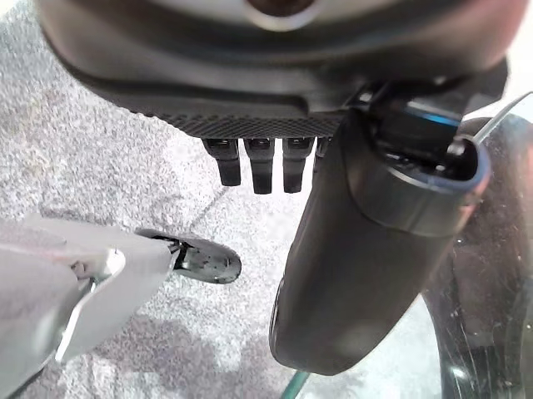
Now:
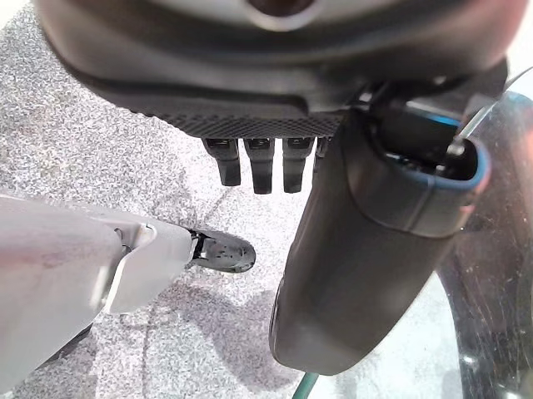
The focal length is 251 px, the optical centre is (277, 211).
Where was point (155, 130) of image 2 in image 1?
[144, 133]
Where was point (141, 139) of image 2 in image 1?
[129, 141]
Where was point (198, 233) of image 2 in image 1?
[181, 242]
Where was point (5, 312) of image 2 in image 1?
out of view
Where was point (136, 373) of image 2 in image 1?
[108, 385]
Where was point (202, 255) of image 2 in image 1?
[184, 265]
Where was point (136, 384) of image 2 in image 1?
[107, 396]
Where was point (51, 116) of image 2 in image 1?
[37, 115]
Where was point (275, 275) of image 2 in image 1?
[261, 287]
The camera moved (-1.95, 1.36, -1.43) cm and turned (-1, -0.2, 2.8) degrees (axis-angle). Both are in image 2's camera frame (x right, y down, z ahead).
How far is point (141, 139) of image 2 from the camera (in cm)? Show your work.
Same point in image 1: (129, 141)
Lens distortion: small
With the camera's turn undone = (129, 141) rotated by (1, 0.2, -2.8) degrees = (126, 144)
Parallax in x = 126 - 141 = -15 px
Pixels from centre = 126 - 277 = -151 px
Depth = (focal length · move right - pixels from centre · move ahead) / parallax = (251 · (-1.95) - (-151) · (-1.43)) / (-15) = (-489.45 - 215.93) / (-15) = -705.38 / (-15) = 47.0 cm
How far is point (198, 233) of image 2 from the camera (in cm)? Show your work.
Same point in image 1: (181, 242)
Lens distortion: small
With the camera's turn undone = (181, 242) rotated by (1, 0.2, -2.8) degrees = (184, 242)
Parallax in x = 184 - 198 = -14 px
Pixels from centre = 184 - 277 = -93 px
Depth = (focal length · move right - pixels from centre · move ahead) / parallax = (251 · (-1.95) - (-93) · (-1.43)) / (-14) = (-489.45 - 132.99) / (-14) = -622.44 / (-14) = 44.5 cm
